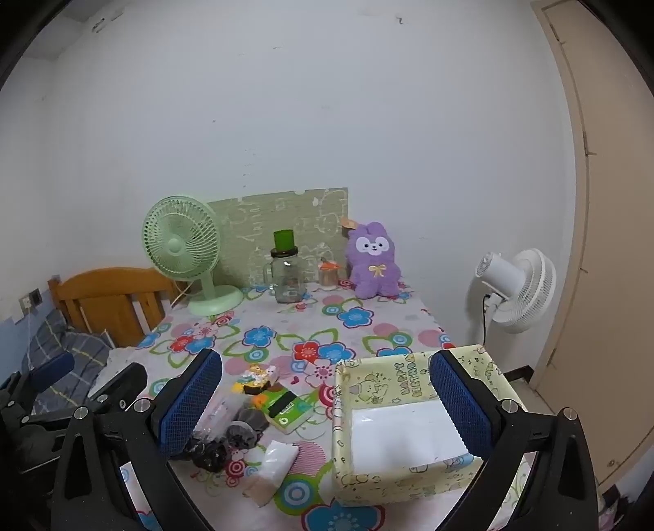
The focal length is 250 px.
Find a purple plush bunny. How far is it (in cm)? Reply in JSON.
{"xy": [371, 249], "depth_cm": 65.7}
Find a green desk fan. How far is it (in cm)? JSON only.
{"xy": [180, 227], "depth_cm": 49.1}
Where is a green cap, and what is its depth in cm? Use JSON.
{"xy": [285, 240], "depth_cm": 61.5}
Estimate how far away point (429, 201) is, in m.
0.709
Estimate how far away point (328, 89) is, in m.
0.578
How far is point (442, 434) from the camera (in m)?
0.251
